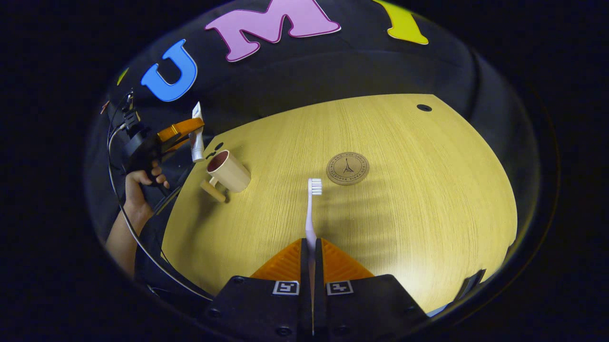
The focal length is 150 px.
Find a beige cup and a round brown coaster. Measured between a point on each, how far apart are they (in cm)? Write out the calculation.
Beige cup: pixel (227, 170), depth ≈ 32.7 cm
Round brown coaster: pixel (348, 167), depth ≈ 32.4 cm
Gap across the image ≈ 27.7 cm
Depth gap = 32.7 - 32.4 = 0.3 cm
Straight-line distance = sqrt(gap across the image^2 + depth gap^2) = sqrt(27.7^2 + 0.3^2) = 27.7 cm
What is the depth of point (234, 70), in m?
0.350
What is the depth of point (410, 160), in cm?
27.5
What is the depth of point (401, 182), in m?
0.257
